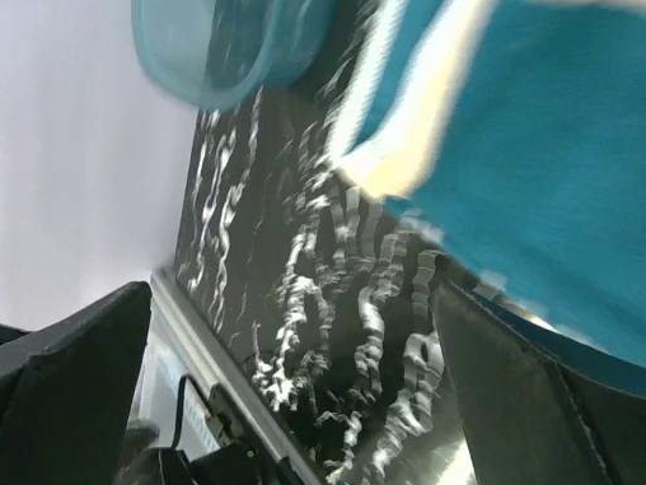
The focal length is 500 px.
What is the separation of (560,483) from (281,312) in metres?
0.405

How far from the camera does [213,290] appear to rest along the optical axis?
58.0 centimetres

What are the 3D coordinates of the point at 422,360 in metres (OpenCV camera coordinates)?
(0.070, 0.083, 0.356)

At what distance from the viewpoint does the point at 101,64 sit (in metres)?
0.505

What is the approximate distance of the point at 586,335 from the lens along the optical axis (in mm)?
246

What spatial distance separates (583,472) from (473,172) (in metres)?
0.225

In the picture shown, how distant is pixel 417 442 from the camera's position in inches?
14.54

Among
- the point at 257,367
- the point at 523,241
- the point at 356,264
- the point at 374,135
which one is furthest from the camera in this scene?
the point at 257,367

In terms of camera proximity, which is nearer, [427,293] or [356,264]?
[427,293]

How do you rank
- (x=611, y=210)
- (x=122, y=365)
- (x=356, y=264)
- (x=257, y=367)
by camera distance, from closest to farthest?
(x=122, y=365) < (x=611, y=210) < (x=356, y=264) < (x=257, y=367)

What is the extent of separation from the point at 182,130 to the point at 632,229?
493 mm

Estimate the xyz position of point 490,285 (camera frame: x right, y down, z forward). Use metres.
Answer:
(0.098, 0.025, 0.298)

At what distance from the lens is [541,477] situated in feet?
0.295

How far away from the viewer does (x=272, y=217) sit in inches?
18.56

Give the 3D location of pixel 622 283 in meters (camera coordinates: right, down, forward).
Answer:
(0.138, 0.019, 0.235)

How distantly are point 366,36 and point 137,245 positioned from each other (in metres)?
0.440

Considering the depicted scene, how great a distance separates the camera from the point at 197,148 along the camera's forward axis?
56.8cm

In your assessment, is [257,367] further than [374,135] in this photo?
Yes

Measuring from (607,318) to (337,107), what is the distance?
0.783 feet

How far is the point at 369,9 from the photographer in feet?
1.154

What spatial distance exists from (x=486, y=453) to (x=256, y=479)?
0.450 m

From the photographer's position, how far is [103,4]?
1.564ft

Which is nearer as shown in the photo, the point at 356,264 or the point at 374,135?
the point at 374,135
